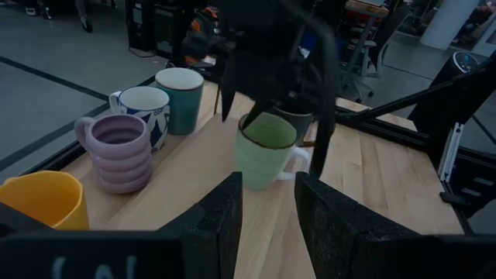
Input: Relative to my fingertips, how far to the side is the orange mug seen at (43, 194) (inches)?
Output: left by 10.0
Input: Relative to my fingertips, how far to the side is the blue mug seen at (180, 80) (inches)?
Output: left by 5.8
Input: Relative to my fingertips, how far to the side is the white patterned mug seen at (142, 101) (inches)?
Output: left by 7.7
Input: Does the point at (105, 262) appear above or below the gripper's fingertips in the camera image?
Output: below
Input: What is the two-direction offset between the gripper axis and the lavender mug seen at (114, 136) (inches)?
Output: left by 8.7 and down by 2.7
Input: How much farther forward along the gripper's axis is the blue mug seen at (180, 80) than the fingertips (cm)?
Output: 40.0
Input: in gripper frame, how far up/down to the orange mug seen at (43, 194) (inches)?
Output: down by 4.0
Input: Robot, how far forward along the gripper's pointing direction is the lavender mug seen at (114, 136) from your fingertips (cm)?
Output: 27.1
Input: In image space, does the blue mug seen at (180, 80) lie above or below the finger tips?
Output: above
